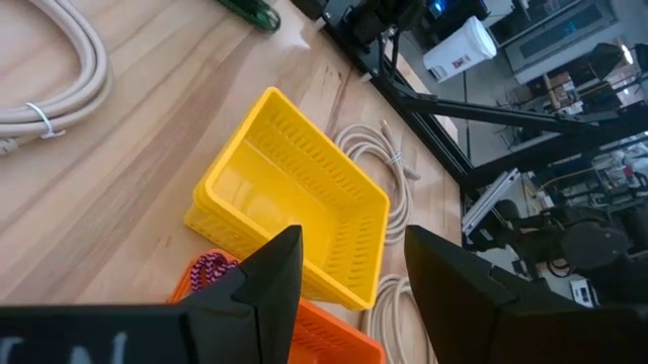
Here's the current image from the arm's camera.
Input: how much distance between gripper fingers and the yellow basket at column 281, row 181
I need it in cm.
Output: About 20.7 cm straight-line.
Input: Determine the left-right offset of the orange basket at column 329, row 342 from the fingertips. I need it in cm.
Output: 0.8 cm to the left to line up with the orange basket at column 329, row 342.
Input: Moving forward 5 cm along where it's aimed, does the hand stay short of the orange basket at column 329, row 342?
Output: yes
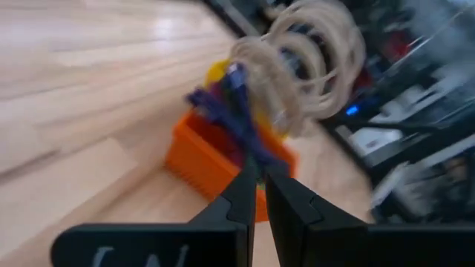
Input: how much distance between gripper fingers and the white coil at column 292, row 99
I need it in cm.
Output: About 21.9 cm straight-line.
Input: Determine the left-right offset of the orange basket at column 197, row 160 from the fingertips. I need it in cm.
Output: 5.4 cm to the left to line up with the orange basket at column 197, row 160.
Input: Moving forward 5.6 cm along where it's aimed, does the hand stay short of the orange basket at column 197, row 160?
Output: yes
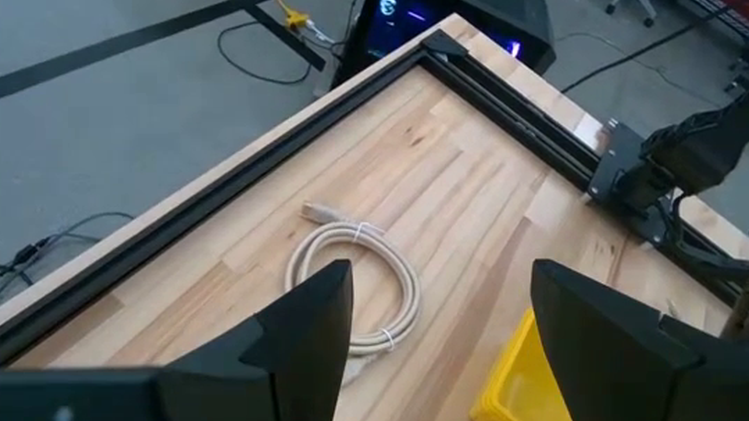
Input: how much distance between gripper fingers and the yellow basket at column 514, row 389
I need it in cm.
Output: About 36.7 cm straight-line.
